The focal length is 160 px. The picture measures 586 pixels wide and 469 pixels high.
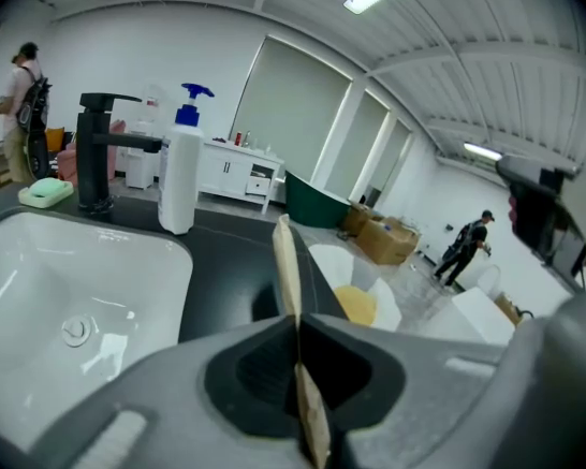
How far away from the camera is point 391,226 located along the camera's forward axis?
2.337 metres

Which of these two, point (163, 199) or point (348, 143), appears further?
point (348, 143)

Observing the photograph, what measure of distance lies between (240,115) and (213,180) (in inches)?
41.58

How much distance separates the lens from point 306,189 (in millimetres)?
2076

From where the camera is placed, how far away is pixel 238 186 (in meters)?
1.915

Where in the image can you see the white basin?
[38, 276]

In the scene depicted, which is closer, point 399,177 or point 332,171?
point 332,171

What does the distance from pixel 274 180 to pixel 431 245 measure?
4036 mm

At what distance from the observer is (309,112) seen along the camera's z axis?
85.28 inches

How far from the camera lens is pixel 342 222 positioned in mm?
2720

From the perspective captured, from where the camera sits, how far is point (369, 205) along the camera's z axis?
11.622ft

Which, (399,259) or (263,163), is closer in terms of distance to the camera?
(263,163)

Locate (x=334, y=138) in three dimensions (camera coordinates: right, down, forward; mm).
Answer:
(689, -1601, 2449)

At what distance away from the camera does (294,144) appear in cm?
237.6

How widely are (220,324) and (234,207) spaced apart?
2053mm

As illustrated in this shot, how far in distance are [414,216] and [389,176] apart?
1507mm

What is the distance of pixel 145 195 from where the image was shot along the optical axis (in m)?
1.508

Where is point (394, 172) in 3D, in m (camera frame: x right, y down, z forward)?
(2.265, -1.401, 3.167)
